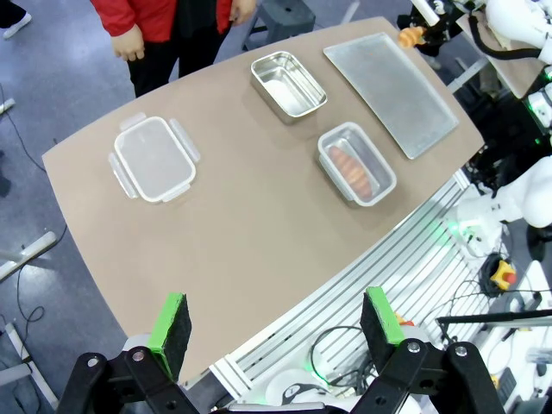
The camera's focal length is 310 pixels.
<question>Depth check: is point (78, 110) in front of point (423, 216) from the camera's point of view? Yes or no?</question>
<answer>No</answer>
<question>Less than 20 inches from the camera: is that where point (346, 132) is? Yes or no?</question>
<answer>No</answer>
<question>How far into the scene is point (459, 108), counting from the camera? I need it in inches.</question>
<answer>36.6 inches</answer>
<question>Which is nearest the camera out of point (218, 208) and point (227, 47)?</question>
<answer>Point (218, 208)</answer>
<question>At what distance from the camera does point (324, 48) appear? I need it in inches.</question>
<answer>32.7 inches</answer>
